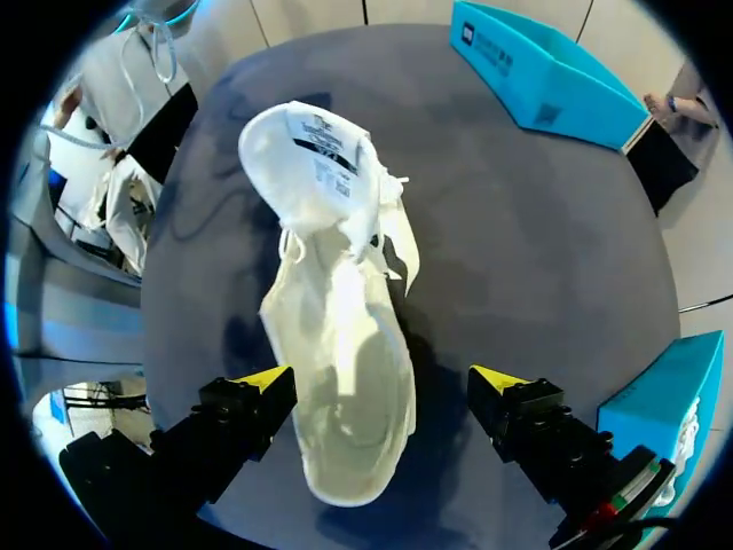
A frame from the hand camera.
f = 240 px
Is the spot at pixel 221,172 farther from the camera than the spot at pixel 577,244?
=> yes
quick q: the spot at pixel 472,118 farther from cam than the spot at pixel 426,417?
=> yes
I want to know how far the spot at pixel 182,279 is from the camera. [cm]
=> 24.6 cm
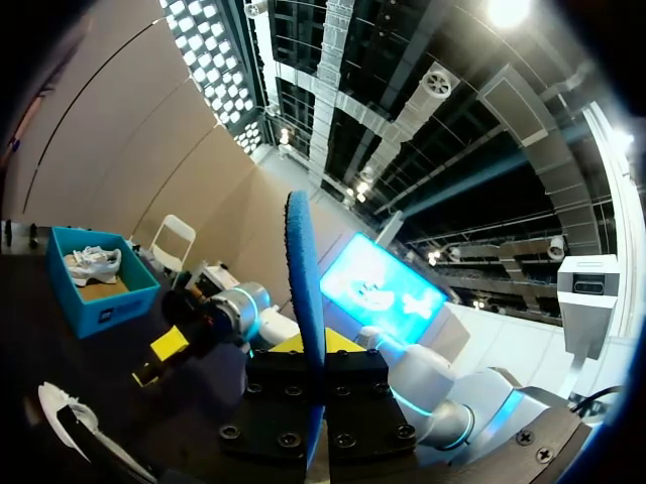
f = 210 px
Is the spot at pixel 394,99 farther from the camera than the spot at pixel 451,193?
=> no
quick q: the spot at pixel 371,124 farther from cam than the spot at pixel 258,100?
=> no
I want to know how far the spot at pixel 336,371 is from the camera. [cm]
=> 7.3 cm
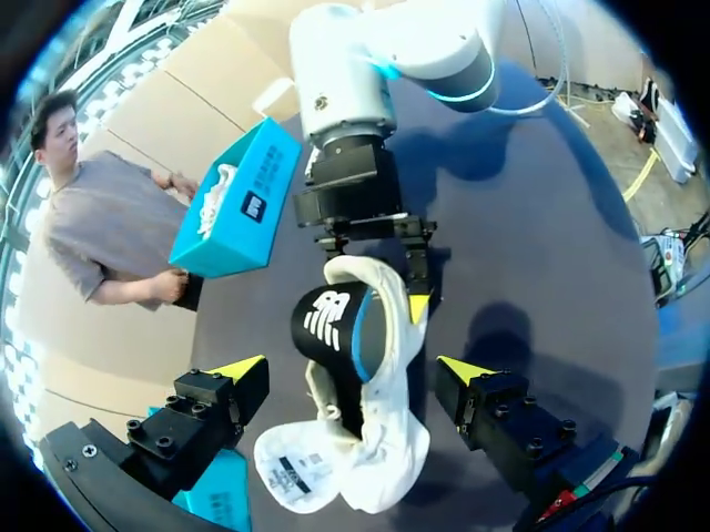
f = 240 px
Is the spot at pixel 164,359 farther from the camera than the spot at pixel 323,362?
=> yes
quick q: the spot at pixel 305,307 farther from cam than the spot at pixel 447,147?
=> no
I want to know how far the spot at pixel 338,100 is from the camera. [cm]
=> 16.5 cm
